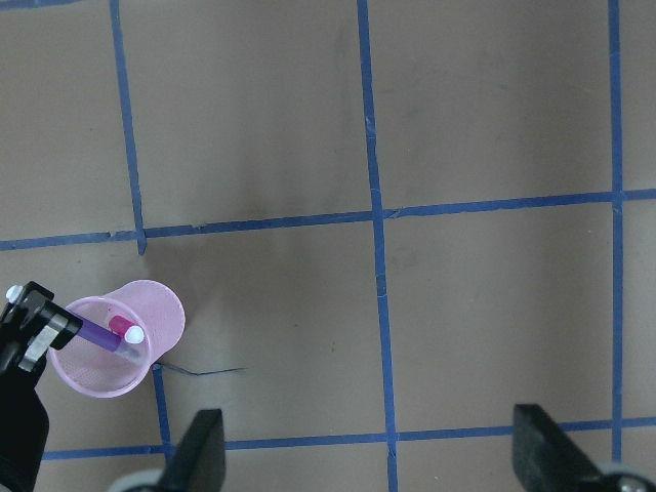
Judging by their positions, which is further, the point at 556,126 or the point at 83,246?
the point at 83,246

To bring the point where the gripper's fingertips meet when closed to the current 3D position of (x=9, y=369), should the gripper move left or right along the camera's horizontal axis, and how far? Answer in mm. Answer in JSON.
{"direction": "left", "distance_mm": 229}

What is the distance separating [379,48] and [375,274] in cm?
22.3

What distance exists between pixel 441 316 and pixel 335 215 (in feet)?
0.494

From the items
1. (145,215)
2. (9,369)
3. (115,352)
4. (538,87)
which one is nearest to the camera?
(9,369)

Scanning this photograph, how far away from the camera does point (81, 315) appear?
0.412 m

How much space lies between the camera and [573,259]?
477 millimetres

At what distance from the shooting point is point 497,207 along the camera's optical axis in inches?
18.67

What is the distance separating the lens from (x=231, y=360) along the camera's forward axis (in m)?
0.505

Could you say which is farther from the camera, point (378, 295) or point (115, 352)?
point (378, 295)

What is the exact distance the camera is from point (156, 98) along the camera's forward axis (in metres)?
0.474

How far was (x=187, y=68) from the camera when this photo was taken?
46.9 centimetres

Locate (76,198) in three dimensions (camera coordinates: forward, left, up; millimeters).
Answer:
(490, 267, 46)

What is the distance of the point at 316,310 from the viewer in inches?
19.48

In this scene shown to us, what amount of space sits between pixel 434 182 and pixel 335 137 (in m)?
0.108

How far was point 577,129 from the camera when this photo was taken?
0.462 metres

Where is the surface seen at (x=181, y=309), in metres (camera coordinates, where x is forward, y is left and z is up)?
(0.496, 0.159, -0.069)

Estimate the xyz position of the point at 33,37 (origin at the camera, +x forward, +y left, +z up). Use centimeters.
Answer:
(47.1, 30.1, 20.6)

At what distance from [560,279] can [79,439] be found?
1.787 ft

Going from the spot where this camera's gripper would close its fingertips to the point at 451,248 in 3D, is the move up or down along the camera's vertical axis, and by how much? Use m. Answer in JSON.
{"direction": "up", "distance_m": 0.054}

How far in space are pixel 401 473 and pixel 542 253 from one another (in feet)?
0.911

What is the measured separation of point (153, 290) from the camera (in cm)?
46.9

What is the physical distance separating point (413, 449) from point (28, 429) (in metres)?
0.363

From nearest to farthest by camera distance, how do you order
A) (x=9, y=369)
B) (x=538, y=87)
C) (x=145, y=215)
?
(x=9, y=369), (x=538, y=87), (x=145, y=215)

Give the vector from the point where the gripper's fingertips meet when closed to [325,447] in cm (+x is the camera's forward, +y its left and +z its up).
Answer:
(35.3, 2.0, -16.1)

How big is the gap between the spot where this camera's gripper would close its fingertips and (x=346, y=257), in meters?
0.330
